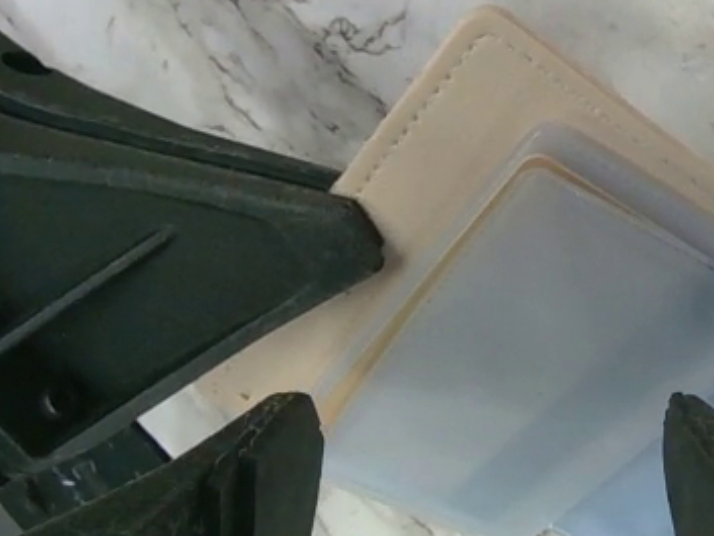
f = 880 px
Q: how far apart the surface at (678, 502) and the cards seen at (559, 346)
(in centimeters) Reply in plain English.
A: The surface at (678, 502) and the cards seen at (559, 346) sit about 3.6 cm from each other.
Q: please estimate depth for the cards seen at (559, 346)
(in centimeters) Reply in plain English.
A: Looking through the camera, the cards seen at (559, 346) is about 15.1 cm away.
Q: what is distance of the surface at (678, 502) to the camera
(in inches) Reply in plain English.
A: The surface at (678, 502) appears at a camera distance of 4.9 in.
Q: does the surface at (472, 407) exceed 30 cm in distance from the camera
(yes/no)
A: No
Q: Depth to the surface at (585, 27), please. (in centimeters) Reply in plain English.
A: The surface at (585, 27) has a depth from the camera of 20.9 cm.
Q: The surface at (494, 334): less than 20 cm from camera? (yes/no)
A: Yes
